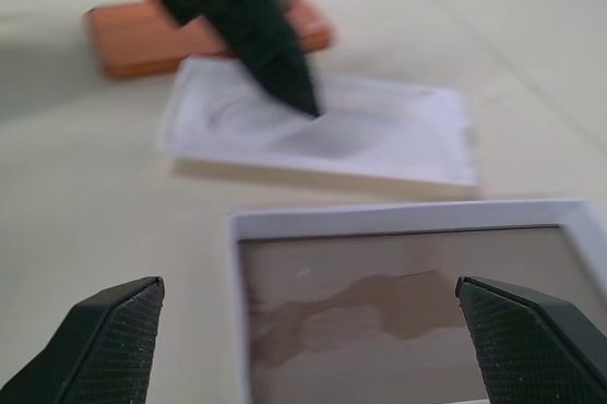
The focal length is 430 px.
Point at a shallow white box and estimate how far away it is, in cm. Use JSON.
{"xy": [387, 130], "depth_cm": 26.1}
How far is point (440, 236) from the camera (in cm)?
21.4
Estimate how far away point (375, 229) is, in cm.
21.5
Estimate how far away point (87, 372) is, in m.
0.06
